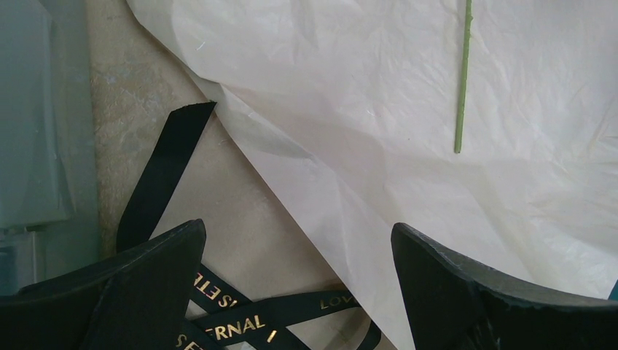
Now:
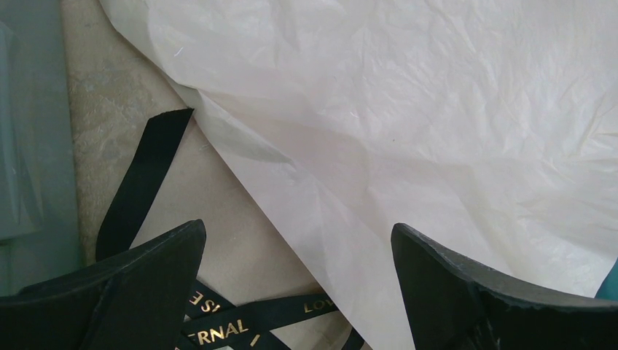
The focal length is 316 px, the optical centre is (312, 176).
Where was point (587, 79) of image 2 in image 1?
[597, 83]
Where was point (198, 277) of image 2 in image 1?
[216, 272]
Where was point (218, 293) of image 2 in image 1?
[236, 288]
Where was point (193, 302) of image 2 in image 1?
[210, 297]
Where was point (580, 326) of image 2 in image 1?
on the gripper
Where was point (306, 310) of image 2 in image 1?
[322, 306]
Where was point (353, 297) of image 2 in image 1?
[373, 292]
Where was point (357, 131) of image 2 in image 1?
[374, 129]
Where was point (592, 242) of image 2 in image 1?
[604, 242]
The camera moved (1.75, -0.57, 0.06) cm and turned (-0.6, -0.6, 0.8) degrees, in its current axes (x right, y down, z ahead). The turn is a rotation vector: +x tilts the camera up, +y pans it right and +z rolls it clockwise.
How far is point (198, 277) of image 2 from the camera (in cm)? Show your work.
Same point in image 1: (216, 272)
Lens distortion: small
Without the rotation = (216, 272) rotated by (0.6, 0.6, -0.8) degrees = (221, 269)
Disparity in x = 221 - 198 = 23 px
Pixels from centre = 221 - 312 = -91 px
Depth = (focal length * move right - pixels from centre * move ahead) / disparity = (316 * 1.75 - (-91) * 0.06) / 23 = (553 - (-5.46)) / 23 = 558.46 / 23 = 24.3 cm
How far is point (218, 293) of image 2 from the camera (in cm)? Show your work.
Same point in image 1: (236, 288)
Lens distortion: small
Without the rotation = (236, 288) rotated by (0.6, 0.6, -0.8) degrees = (241, 285)
Disparity in x = 241 - 218 = 23 px
Pixels from centre = 241 - 312 = -71 px
Depth = (focal length * move right - pixels from centre * move ahead) / disparity = (316 * 1.75 - (-71) * 0.06) / 23 = (553 - (-4.26)) / 23 = 557.26 / 23 = 24.2 cm
